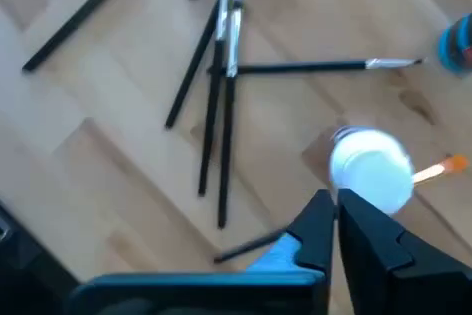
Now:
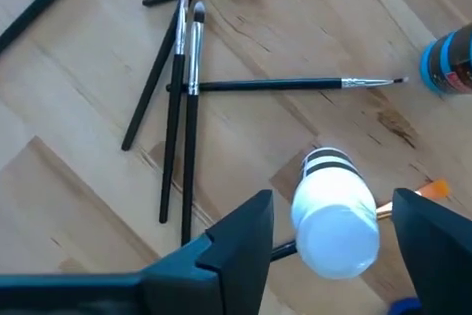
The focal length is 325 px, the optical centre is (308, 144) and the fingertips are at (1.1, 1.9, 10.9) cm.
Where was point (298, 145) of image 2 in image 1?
[326, 122]
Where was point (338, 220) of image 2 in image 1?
[376, 164]
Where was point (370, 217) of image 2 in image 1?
[404, 162]
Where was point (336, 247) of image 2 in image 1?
[377, 184]
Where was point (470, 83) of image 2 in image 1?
out of view
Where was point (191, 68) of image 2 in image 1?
[230, 53]
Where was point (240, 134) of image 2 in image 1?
[273, 113]
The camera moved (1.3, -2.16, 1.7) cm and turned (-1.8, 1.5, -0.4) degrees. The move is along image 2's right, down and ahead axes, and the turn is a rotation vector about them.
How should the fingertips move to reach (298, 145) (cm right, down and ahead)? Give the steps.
Match in image 1: (326, 122)
Lens distortion: small
With the camera's turn undone = (326, 122) rotated by (1.8, -1.5, 0.4) degrees = (318, 112)
Disparity in y = 112 - 145 = -33 px
Pixels from centre = 112 - 144 = -32 px
Depth = (focal length * move down - pixels from centre * move ahead) / disparity = (325 * (-2.16) - (-32) * 1.7) / (-33) = (-702 - (-54.4)) / (-33) = -647.6 / (-33) = 19.6 cm
Right of the camera = (x - centre x) * depth / focal length = (298 - 308) * 19.6 / 325 = -0.6 cm
Down from the camera = (y - centre y) * depth / focal length = (145 - 144) * 19.6 / 325 = 0.1 cm
From the fingertips = (right, down, depth) - fingertips = (-0.6, 0.1, 19.6) - (1.1, 1.9, 10.9) = (-1.7, -1.8, 8.7) cm
Would the fingertips close on that exact spot? no
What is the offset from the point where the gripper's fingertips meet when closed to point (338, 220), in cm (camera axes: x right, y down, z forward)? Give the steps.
Match in image 1: (376, 164)
Lens distortion: small
With the camera's turn undone = (376, 164) rotated by (1.8, -1.5, 0.4) degrees = (367, 154)
Disparity in y = 154 - 220 = -66 px
Pixels from centre = 154 - 144 = 10 px
Depth = (focal length * move down - pixels from centre * move ahead) / disparity = (325 * (-2.16) - 10 * 1.7) / (-66) = (-702 - 17) / (-66) = -719 / (-66) = 10.9 cm
Right of the camera = (x - centre x) * depth / focal length = (338 - 308) * 10.9 / 325 = 1.0 cm
Down from the camera = (y - centre y) * depth / focal length = (220 - 144) * 10.9 / 325 = 2.5 cm
From the fingertips = (right, down, depth) - fingertips = (1.0, 2.5, 10.9) - (1.1, 1.9, 10.9) = (-0.1, 0.6, 0.0) cm
Would the fingertips close on that exact spot? yes
